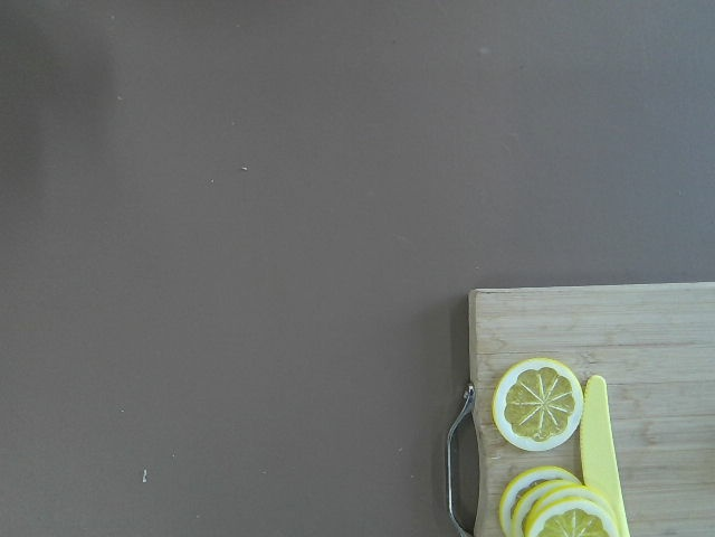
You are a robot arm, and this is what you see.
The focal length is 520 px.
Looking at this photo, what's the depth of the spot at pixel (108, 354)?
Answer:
33.3 cm.
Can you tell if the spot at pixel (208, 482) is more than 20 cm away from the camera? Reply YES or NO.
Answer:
YES.
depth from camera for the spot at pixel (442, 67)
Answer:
34.8 cm.
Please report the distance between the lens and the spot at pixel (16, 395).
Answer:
32.9 cm.
